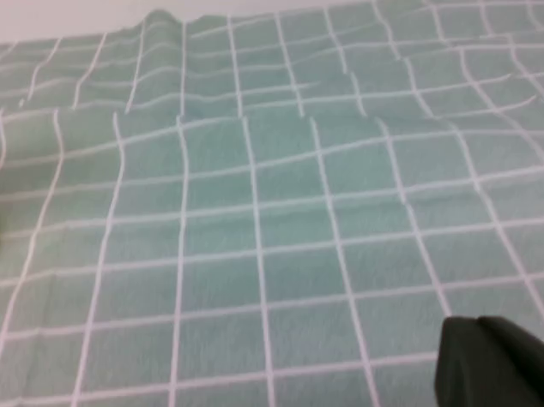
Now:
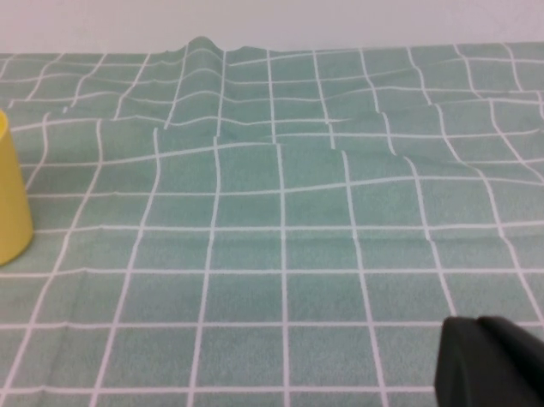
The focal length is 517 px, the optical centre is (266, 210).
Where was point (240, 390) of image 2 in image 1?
[222, 379]
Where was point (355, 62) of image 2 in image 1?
[320, 20]
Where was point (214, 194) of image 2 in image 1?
[183, 177]
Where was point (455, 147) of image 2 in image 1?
[426, 102]
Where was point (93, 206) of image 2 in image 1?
[57, 202]
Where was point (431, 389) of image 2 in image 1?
[415, 357]
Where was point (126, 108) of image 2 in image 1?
[85, 94]
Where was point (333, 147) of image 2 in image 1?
[302, 115]
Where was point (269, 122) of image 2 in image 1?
[235, 94]
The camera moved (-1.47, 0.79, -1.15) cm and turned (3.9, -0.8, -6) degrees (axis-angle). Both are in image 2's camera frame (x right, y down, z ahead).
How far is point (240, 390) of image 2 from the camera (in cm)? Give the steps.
Match in image 1: (222, 379)
Lens distortion: small
With the camera's turn undone = (222, 379) rotated by (-3.9, 0.8, 6) degrees = (209, 413)
Parallax in x = 209 - 240 = -31 px
Pixels from centre = 209 - 266 = -57 px
Depth = (focal length * move right - pixels from centre * move ahead) / parallax = (517 * (-1.47) - (-57) * (-1.15)) / (-31) = (-759.99 - 65.55) / (-31) = -825.54 / (-31) = 26.6 cm
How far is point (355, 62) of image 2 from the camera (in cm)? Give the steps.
Match in image 1: (320, 20)
Lens distortion: small
With the camera's turn undone = (320, 20) rotated by (-3.9, 0.8, 6) degrees = (343, 66)
Parallax in x = 343 - 355 = -12 px
Pixels from centre = 343 - 266 = 77 px
Depth = (focal length * move right - pixels from centre * move ahead) / parallax = (517 * (-1.47) - 77 * (-1.15)) / (-12) = (-759.99 - (-88.55)) / (-12) = -671.44 / (-12) = 56.0 cm
